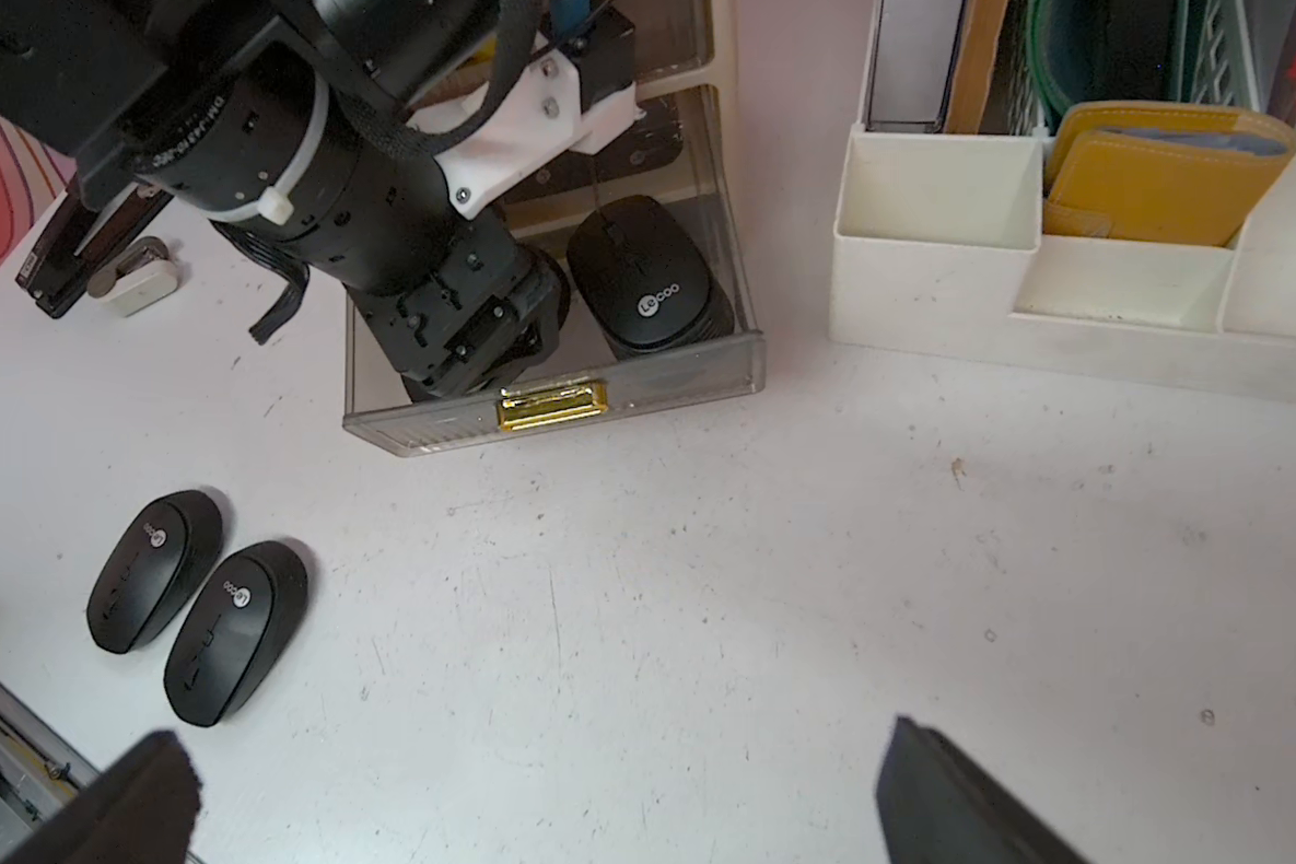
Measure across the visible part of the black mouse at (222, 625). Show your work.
True span ~ 5.9 cm
Edges: (191, 607), (275, 658)
Span in pixels = sqrt((275 - 191)**2 + (658 - 607)**2) = 98 px
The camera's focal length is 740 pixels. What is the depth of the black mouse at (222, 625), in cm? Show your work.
Depth = focal length * true span / span in pixels = 740 * 5.9 / 98 = 44.6 cm
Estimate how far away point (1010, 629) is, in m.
0.337
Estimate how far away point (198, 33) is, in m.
0.196
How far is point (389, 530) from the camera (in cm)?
44.7
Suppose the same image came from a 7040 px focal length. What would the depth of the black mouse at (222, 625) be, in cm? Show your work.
Depth = focal length * true span / span in pixels = 7040 * 5.9 / 98 = 423.8 cm
